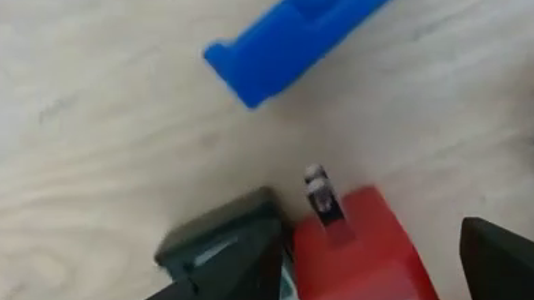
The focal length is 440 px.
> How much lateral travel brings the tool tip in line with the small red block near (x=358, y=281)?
left: 4 mm
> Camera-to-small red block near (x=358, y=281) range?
87 mm
